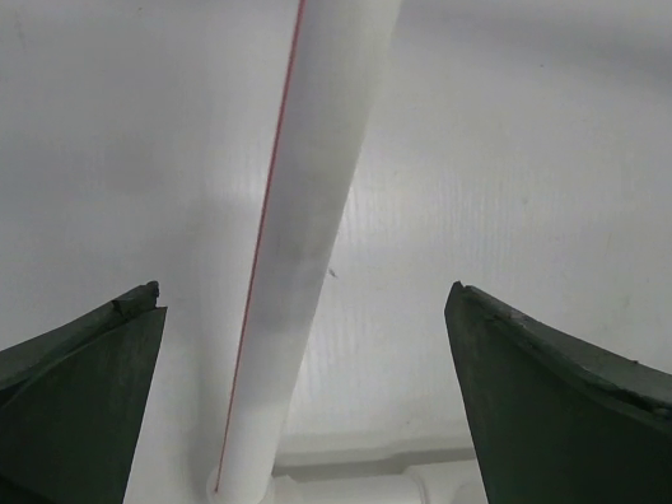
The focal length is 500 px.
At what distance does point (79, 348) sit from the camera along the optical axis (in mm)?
94

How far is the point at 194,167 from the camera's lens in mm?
245

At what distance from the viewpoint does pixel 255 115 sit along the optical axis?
0.252m

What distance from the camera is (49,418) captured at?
8.3cm

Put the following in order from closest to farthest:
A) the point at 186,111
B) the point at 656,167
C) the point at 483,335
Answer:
1. the point at 483,335
2. the point at 186,111
3. the point at 656,167

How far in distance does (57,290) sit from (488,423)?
204mm

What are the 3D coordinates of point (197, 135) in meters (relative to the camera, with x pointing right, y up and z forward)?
(-0.069, 0.058, 0.243)

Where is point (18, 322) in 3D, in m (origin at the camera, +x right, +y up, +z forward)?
(-0.150, -0.033, 0.228)

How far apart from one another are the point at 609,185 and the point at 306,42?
0.292 meters

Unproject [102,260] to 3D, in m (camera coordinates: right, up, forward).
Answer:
(-0.114, -0.004, 0.237)

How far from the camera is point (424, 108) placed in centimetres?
28.5

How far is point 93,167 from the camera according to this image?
229 mm

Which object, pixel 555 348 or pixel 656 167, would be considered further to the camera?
pixel 656 167

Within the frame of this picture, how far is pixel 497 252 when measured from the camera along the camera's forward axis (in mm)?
319

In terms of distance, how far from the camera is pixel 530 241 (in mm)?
327

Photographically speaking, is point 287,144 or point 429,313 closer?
point 287,144

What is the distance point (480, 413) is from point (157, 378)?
0.607 feet

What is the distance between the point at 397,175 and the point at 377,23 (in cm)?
17.0

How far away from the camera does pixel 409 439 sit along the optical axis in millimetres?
318

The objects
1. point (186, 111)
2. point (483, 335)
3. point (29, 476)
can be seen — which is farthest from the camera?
point (186, 111)

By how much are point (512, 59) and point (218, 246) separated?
0.206 meters

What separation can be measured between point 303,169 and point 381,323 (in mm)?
178
